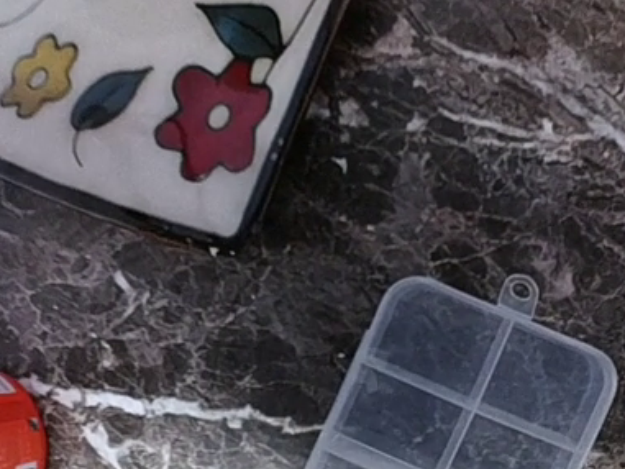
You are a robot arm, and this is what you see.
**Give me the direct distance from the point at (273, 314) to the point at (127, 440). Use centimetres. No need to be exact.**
7 centimetres.

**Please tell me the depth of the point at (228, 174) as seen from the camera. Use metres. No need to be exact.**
0.16 metres.

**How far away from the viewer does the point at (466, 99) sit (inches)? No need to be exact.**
6 inches.

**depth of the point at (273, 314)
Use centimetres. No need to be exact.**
17 centimetres.

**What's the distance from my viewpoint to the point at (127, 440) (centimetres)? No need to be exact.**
17 centimetres.

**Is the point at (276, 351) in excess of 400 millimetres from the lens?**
No.

